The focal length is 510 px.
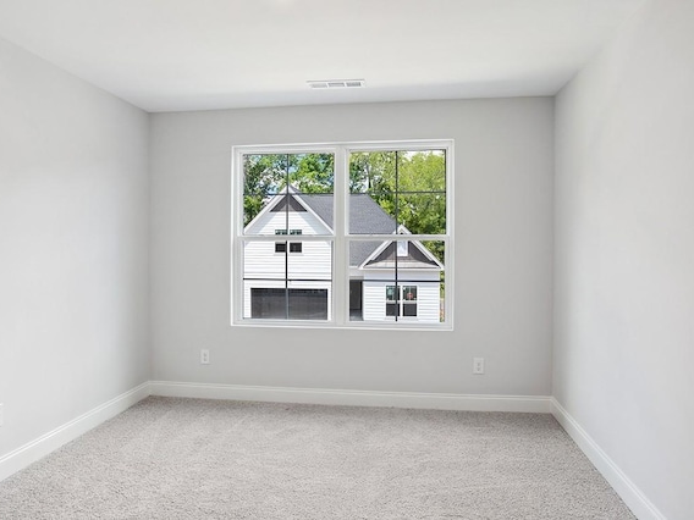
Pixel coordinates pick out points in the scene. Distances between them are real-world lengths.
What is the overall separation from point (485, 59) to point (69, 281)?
2.99 metres

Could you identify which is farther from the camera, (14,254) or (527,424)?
(527,424)

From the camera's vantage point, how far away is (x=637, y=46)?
249cm

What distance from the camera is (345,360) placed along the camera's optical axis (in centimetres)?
408

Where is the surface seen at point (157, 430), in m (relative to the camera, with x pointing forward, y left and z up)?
(3.45, 1.31, -1.17)

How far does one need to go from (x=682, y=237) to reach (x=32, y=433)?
3.51m

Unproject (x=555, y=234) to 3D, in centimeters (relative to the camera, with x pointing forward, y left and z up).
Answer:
(383, -155, 19)

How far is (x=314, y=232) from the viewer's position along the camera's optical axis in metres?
4.21

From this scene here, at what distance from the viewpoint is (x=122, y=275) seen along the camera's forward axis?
3.87 metres

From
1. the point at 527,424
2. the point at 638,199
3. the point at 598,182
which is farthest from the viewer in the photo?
the point at 527,424

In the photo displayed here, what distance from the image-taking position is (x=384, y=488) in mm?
2664

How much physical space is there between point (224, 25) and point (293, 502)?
2438 millimetres

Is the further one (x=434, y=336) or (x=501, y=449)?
(x=434, y=336)

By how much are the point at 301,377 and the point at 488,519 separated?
205 cm

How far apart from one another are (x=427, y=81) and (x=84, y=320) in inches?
113

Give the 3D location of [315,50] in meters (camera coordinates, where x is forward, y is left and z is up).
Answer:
(2.94, 0.18, 1.21)

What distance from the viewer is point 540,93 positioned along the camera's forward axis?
12.4 feet

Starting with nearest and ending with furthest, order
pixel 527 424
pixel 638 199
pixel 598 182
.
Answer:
pixel 638 199
pixel 598 182
pixel 527 424

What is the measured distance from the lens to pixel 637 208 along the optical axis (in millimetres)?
2490

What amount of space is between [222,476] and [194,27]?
94.8 inches

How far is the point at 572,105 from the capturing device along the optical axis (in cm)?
343

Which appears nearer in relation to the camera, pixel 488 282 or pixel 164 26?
pixel 164 26

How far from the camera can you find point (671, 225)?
2.16m
